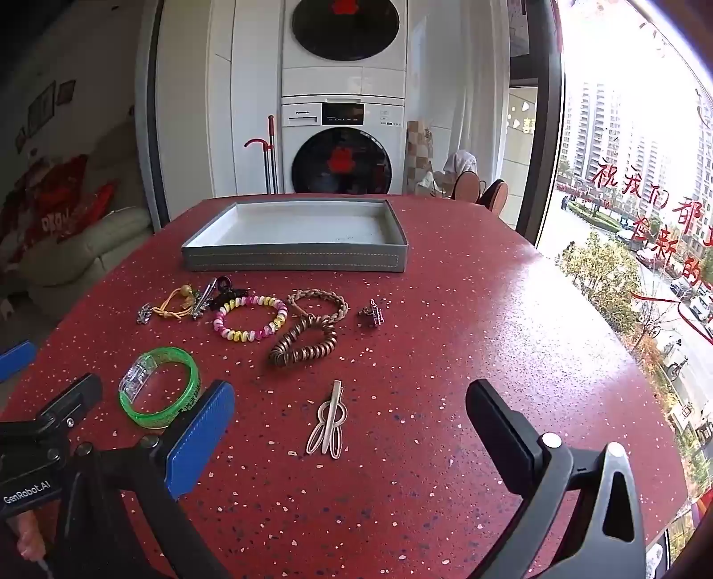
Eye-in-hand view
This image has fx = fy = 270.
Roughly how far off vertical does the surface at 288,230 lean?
89 degrees
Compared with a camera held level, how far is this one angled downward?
33 degrees
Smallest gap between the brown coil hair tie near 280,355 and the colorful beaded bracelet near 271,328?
0.02m
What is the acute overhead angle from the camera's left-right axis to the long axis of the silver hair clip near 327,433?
81 degrees
